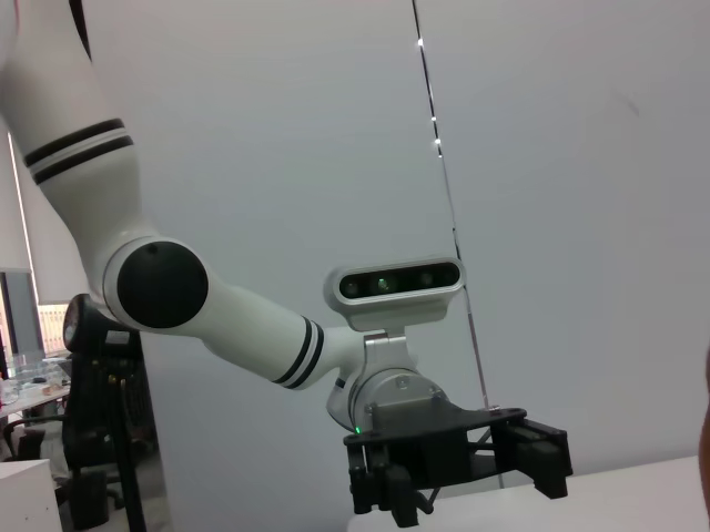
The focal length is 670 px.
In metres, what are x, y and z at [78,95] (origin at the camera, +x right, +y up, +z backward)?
(-0.183, 0.111, -0.436)

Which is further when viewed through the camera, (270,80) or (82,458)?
(82,458)

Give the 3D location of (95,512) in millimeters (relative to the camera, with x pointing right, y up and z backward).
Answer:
(-1225, -1128, -3119)

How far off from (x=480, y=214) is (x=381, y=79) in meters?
0.211

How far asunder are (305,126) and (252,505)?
1.583 feet

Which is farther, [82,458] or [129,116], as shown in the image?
[82,458]

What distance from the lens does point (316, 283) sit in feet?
2.795

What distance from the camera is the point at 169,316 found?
45.1 centimetres

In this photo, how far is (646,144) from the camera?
0.822m

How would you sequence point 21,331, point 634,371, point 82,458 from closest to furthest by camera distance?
point 634,371
point 82,458
point 21,331

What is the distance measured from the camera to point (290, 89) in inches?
33.45

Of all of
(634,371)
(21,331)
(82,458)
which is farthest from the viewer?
(21,331)

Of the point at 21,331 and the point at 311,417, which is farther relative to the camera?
the point at 21,331

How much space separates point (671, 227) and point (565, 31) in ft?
0.894

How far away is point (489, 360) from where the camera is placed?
84.6 centimetres

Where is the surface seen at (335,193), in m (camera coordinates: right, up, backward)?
(-0.034, 0.094, -0.848)

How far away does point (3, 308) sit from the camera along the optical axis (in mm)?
3819

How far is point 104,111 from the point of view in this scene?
448 millimetres

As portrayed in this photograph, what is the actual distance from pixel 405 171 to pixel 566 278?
0.239 m

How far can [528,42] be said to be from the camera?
83.3 cm

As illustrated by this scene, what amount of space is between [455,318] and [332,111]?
0.305m

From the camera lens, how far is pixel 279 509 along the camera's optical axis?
33.40 inches

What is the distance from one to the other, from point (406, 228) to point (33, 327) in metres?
3.770
